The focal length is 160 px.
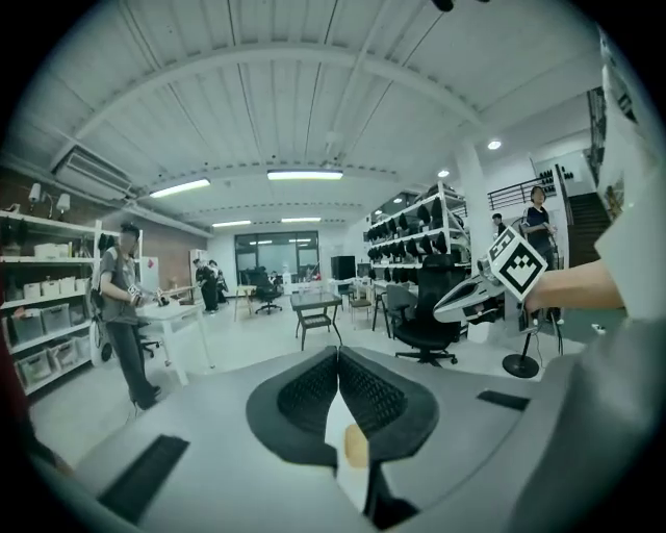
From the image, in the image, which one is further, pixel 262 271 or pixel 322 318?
pixel 262 271

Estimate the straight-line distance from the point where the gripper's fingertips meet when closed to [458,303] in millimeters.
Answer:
238

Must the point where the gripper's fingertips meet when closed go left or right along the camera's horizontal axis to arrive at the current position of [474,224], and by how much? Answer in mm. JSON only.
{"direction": "right", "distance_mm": 1823}

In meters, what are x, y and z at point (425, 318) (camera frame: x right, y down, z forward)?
(0.973, 0.558, 1.541)

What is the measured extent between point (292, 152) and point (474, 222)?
2890mm

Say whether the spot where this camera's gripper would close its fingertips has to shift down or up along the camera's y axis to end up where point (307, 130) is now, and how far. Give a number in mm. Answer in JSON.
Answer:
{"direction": "up", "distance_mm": 1937}

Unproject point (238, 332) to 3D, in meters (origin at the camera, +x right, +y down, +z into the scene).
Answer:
(-1.822, 1.234, 2.555)

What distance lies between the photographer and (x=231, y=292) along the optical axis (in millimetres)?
5100

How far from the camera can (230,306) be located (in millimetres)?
4316

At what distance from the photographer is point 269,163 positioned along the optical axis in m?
2.40

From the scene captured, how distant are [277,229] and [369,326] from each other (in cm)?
428.0

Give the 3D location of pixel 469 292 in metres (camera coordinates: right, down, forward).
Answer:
(0.255, 0.048, 0.245)

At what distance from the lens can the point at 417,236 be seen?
2104mm

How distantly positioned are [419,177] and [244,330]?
482.9 centimetres

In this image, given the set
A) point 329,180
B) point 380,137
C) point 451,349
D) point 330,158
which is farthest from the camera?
point 329,180

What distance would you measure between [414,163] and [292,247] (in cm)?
422.2

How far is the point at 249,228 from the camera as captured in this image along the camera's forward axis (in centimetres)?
497.7

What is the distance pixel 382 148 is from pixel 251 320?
4.29m

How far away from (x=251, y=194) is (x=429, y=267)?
407.1cm

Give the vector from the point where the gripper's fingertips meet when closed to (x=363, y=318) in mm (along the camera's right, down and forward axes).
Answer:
(576, 1023, 3085)

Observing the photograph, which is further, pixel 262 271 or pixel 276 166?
pixel 262 271

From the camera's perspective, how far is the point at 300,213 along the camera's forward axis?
4.73 m

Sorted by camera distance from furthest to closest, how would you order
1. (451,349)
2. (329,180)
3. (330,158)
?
(329,180) → (330,158) → (451,349)

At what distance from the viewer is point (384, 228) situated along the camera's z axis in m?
2.90

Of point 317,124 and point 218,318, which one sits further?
point 218,318

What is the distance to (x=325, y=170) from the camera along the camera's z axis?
7.451ft

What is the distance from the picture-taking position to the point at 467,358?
1.37m
